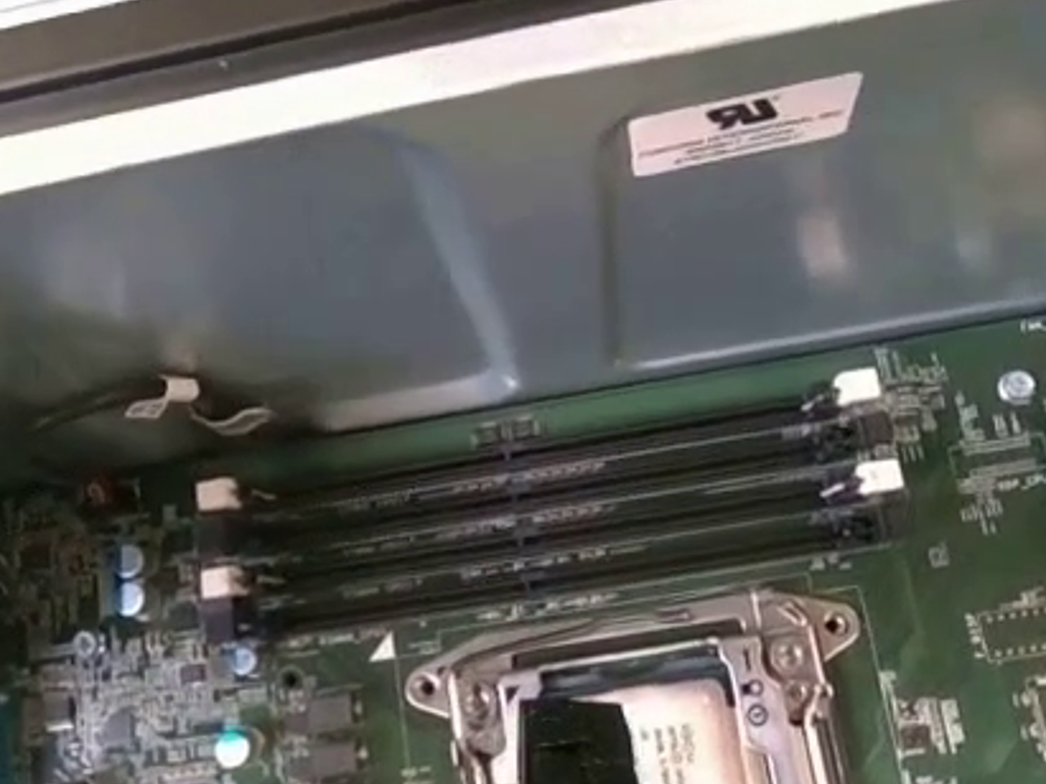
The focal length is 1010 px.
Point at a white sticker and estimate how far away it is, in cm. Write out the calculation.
Location: (810, 113)
Edge pixels: (633, 149), (855, 102)
Size in pixels = √((855 − 633)² + (149 − 102)²) = 227 px
True size ≈ 3.0 cm
Distance = focal length × true size / size in pixels = 1010 × 3.0 / 227 = 13.3 cm
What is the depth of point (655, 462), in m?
0.234
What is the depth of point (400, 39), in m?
0.099
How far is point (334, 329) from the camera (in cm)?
19.4
